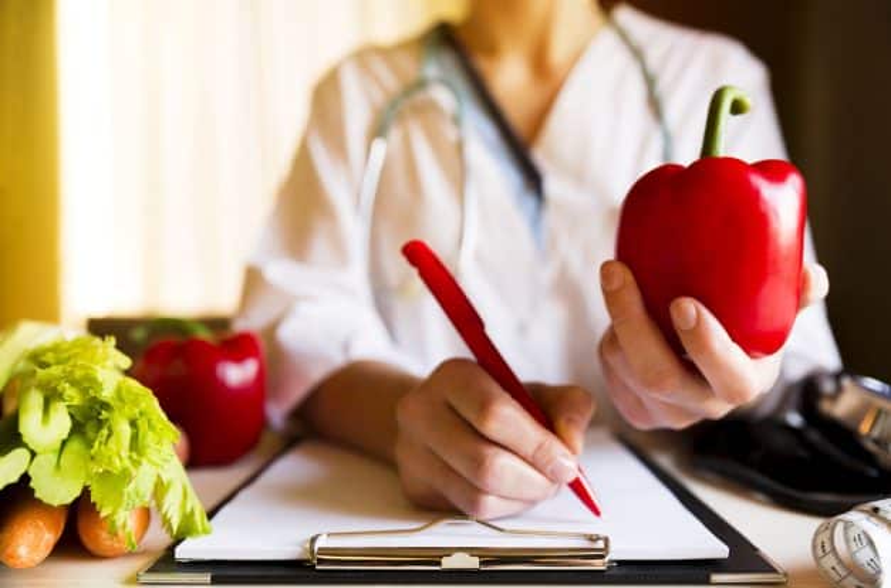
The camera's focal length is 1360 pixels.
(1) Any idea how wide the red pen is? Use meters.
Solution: 0.010
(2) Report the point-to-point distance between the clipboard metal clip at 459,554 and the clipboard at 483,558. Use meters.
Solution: 0.009
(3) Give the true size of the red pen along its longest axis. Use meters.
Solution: 0.138
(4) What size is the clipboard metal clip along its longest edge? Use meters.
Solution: 0.112
